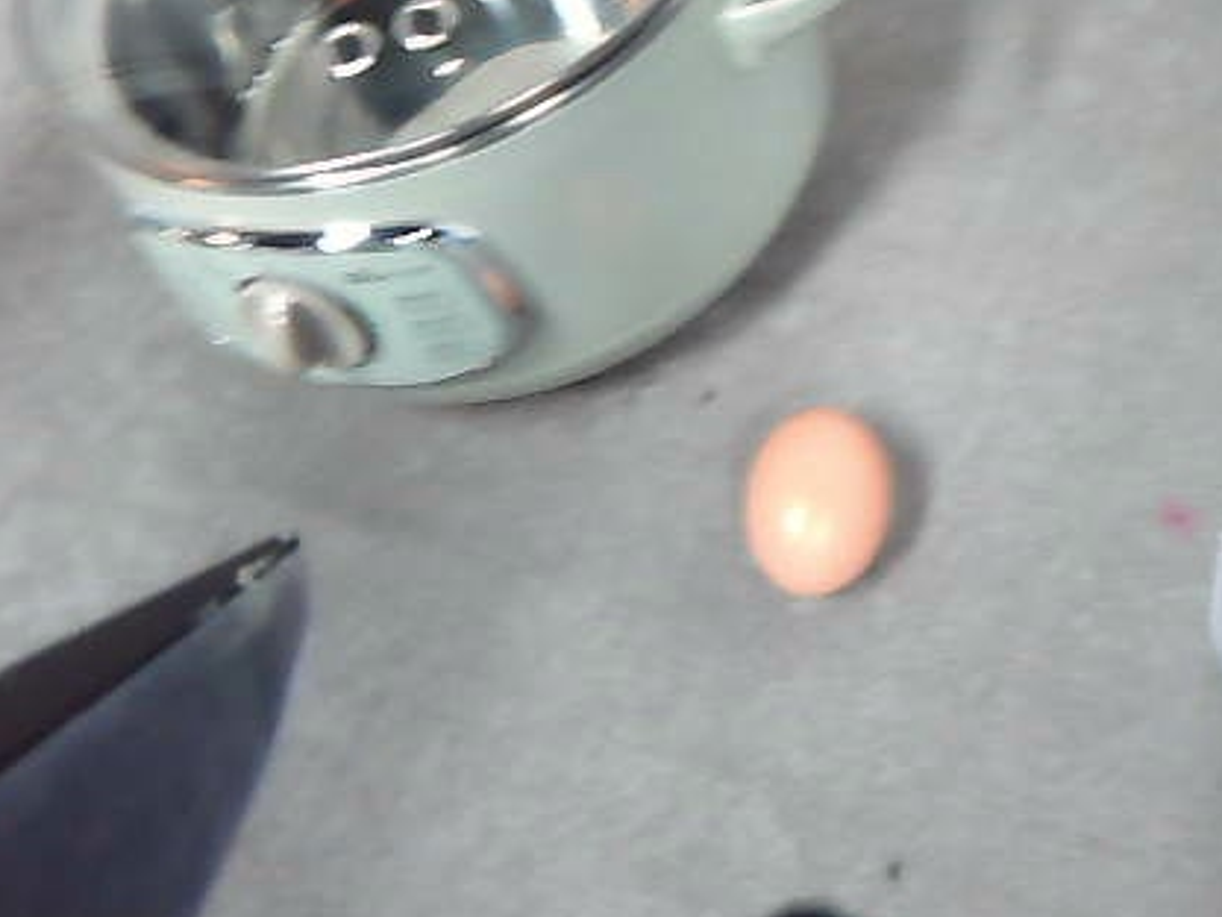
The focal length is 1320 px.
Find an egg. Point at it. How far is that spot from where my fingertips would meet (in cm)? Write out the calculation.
Where the fingertips would meet: pixel (791, 571), depth ≈ 13.4 cm
Egg: pixel (818, 495), depth ≈ 38.7 cm
Forward = object depth - fingertip depth = 38.7 - 13.4 = 25.3 cm
Right of the fingertips ≈ 0.7 cm
Down from the fingertips ≈ 2.7 cm
Straight-line distance = √(forward² + right² + down²) = √(25.3² + 0.7² + 2.7²) = 25.5 cm
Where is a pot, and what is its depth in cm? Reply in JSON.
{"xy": [427, 10], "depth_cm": 51.1}
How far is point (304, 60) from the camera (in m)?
0.499
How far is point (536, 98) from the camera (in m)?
0.354
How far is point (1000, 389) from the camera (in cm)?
43.6
